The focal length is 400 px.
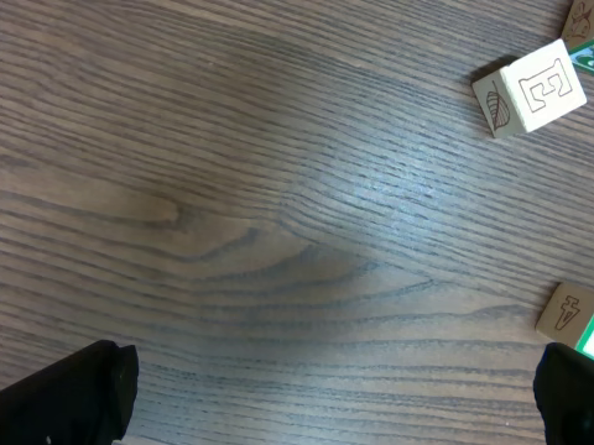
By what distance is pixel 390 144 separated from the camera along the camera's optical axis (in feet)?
0.650

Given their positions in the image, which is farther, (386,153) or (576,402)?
(386,153)

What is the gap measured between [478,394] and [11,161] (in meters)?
0.264

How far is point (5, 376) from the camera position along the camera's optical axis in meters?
0.206

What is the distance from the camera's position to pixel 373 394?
8.25 inches

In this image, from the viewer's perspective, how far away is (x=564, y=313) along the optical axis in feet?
0.628

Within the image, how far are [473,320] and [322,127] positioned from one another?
0.419ft

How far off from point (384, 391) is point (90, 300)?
0.513 feet

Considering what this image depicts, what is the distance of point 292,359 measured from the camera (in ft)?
0.680

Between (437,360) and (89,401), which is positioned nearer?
(89,401)

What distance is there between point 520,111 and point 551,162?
0.165 ft

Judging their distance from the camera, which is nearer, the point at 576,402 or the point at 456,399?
the point at 576,402

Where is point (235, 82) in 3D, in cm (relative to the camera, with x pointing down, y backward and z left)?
(-6.7, -19.5, 2.9)

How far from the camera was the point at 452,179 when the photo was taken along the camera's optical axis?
7.87 inches

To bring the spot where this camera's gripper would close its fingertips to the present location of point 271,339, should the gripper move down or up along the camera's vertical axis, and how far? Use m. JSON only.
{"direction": "down", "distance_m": 0.026}

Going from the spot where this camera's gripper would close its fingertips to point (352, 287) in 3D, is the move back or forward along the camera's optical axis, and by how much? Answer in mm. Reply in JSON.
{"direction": "forward", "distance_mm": 109}

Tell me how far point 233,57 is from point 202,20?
0.022m

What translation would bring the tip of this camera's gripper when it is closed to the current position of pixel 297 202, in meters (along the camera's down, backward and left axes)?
(-0.044, -0.105, 0.004)

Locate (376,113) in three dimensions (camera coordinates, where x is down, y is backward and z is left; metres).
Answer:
(-0.054, -0.197, -0.040)

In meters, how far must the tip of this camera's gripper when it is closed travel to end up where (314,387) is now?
0.125

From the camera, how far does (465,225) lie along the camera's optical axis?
0.202 metres

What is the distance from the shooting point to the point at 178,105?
0.642 feet

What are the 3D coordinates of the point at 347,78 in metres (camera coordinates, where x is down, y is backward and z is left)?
(-0.070, -0.195, -0.025)

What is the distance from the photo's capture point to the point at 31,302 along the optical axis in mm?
203

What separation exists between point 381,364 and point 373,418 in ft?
0.100
